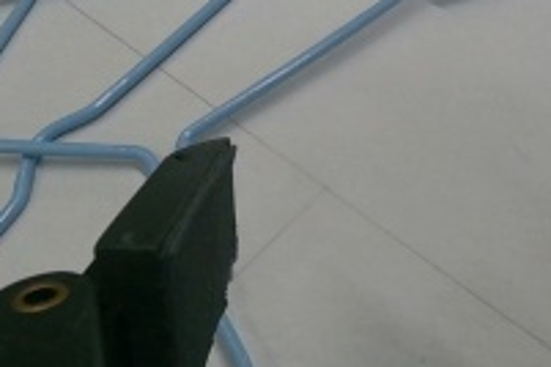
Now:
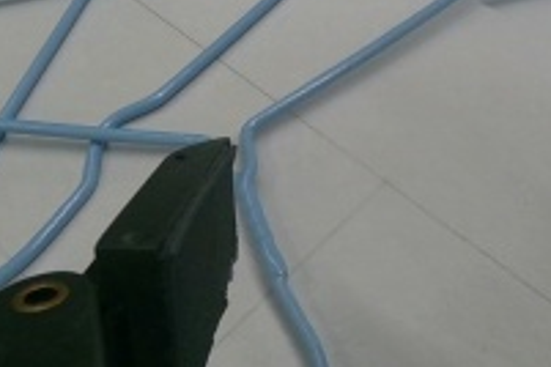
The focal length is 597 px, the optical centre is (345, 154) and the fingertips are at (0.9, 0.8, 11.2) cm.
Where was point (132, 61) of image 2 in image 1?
[71, 72]
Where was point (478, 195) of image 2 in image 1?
[423, 201]
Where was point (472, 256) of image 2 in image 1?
[416, 263]
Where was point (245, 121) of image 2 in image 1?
[182, 130]
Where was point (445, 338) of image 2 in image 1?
[384, 350]
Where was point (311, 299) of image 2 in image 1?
[244, 313]
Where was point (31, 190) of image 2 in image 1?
out of view
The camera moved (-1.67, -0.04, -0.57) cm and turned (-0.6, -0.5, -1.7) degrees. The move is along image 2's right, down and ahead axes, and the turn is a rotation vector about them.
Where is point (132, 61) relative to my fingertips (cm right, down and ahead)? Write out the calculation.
In image 1: (71, 72)
Lens distortion: small
Without the rotation = (71, 72) rotated by (0.6, 0.5, 1.7) degrees = (79, 58)
Disparity in x = 79 − 132 = -53 px
Pixels from centre = 79 − 345 = -266 px
Depth = (focal length × move right − pixels from centre × move ahead) ÷ disparity = (597 × (-1.67) − (-266) × (-0.57)) ÷ (-53) = (-996.99 − 151.62) ÷ (-53) = -1148.61 ÷ (-53) = 21.7 cm
Right of the camera = (x − centre x) × depth ÷ focal length = (132 − 345) × 21.7 ÷ 597 = -7.7 cm
Down from the camera = (y − centre y) × depth ÷ focal length = (61 − 154) × 21.7 ÷ 597 = -3.4 cm
Offset = (right, down, depth) − fingertips = (-7.7, -3.4, 21.7) − (0.9, 0.8, 11.2) = (-8.6, -4.2, 10.5) cm
Between the fingers? no
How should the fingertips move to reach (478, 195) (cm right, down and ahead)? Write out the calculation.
In image 1: (423, 201)
Lens distortion: small
Without the rotation = (423, 201) rotated by (0.6, 0.5, 1.7) degrees = (427, 197)
Disparity in x = 427 − 478 = -51 px
Pixels from centre = 427 − 345 = 82 px
Depth = (focal length × move right − pixels from centre × move ahead) ÷ disparity = (597 × (-1.67) − 82 × (-0.57)) ÷ (-51) = (-996.99 − (-46.74)) ÷ (-51) = -950.25 ÷ (-51) = 18.6 cm
Right of the camera = (x − centre x) × depth ÷ focal length = (478 − 345) × 18.6 ÷ 597 = 4.1 cm
Down from the camera = (y − centre y) × depth ÷ focal length = (195 − 154) × 18.6 ÷ 597 = 1.3 cm
Offset = (right, down, depth) − fingertips = (4.1, 1.3, 18.6) − (0.9, 0.8, 11.2) = (3.2, 0.5, 7.4) cm
Between the fingers? no
